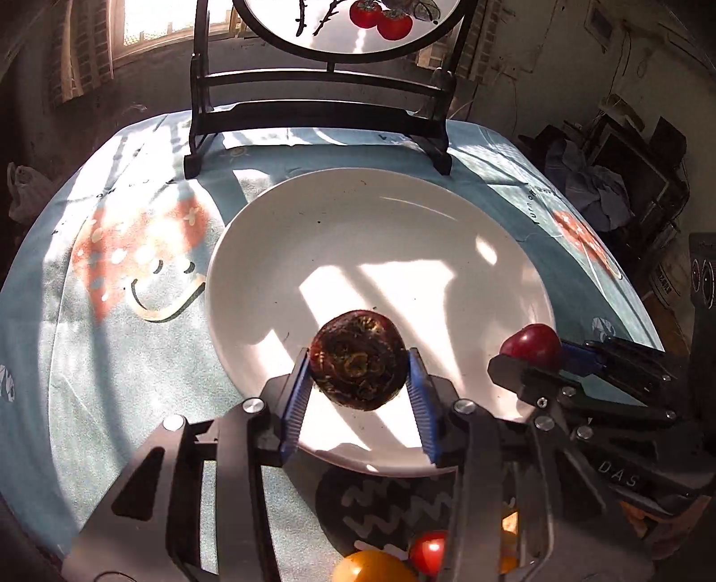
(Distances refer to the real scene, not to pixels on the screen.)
Please compute the straight-line distance between point (268, 418) and point (238, 143). approx. 37.5 centimeters
Please compute the straight-line distance between point (260, 378) and point (140, 321). approx. 10.8 centimeters
Please compute the straight-line distance between point (379, 175) and point (338, 361). approx. 21.1 centimeters
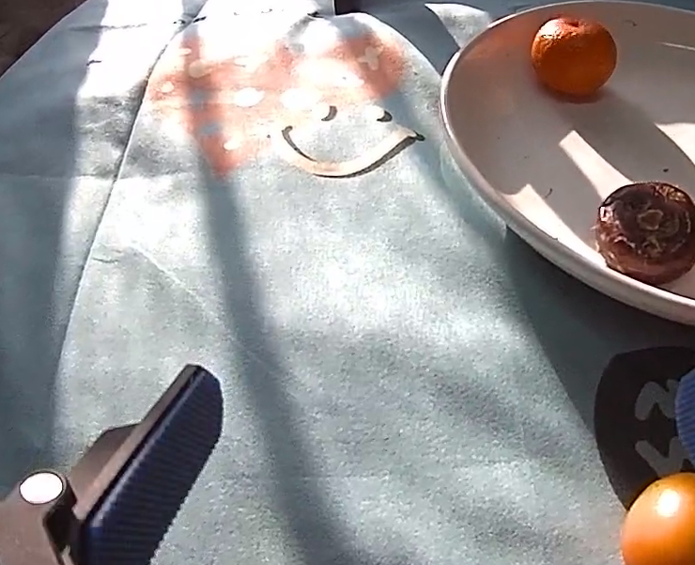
Please compute the straight-line distance between point (434, 557) and point (198, 429). approx. 8.9 centimeters
Please compute the straight-line distance between point (577, 101) and point (548, 117). approx. 2.6 centimeters
Please compute the straight-line distance between point (339, 358) and point (423, 163). approx. 11.1 centimeters
